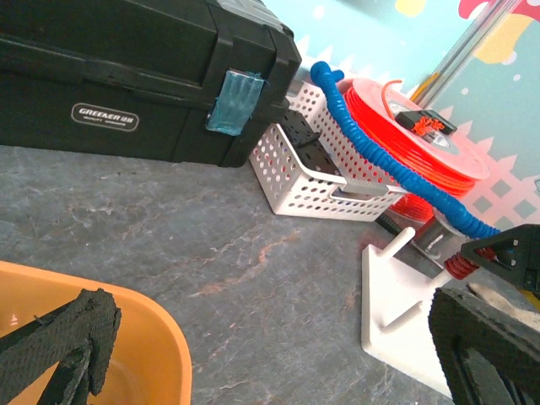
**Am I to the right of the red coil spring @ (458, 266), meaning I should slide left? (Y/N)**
N

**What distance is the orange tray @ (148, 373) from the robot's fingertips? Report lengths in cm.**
15.9 centimetres

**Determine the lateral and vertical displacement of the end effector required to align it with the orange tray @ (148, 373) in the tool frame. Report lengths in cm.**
left 8.3 centimetres, down 11.6 centimetres

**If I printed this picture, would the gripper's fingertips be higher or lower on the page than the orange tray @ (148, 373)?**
higher

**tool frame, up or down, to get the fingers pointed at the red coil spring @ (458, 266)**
down

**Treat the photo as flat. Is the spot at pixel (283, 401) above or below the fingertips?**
below

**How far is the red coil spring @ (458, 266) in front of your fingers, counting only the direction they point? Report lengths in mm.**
266 millimetres

